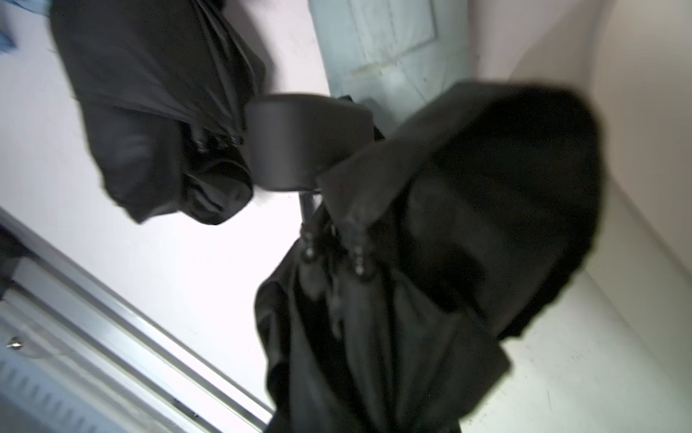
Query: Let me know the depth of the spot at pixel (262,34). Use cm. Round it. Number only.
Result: 15
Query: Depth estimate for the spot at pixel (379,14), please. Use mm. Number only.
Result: 96
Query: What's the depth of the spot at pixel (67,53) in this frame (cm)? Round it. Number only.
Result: 10
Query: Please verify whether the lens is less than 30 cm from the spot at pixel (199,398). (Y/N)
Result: Y
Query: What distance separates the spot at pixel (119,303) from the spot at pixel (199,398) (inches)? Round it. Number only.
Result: 4
